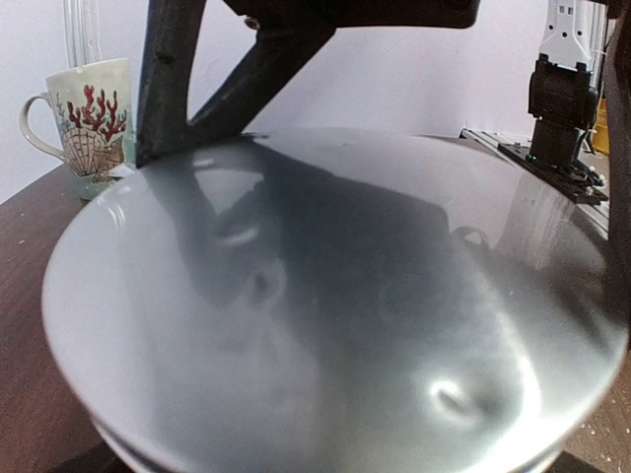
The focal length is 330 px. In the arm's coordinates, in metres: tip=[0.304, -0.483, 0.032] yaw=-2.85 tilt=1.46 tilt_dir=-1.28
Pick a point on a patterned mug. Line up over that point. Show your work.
Patterned mug: at (89, 98)
Where the gripper would land: (327, 447)
Error right in the image ≈ -0.220 m
Error up in the image ≈ 0.220 m
Image right, in the arm's axes = (cos(yaw), sin(yaw)) = (cos(-2.85), sin(-2.85)) = (-0.958, -0.287)
Image up, in the arm's axes = (-sin(yaw), cos(yaw)) = (0.287, -0.958)
Move = error right × image right + error up × image up = -0.220 × (-0.958, -0.287) + 0.220 × (0.287, -0.958) = (0.274, -0.148) m
Target = tip + move = (0.304, -0.483) + (0.274, -0.148) = (0.578, -0.631) m
Length of the move = √(0.274² + (-0.148)²) = 0.311 m
Lined up before the move (within 0.02 m)? 0.311 ≥ 0.02, so no
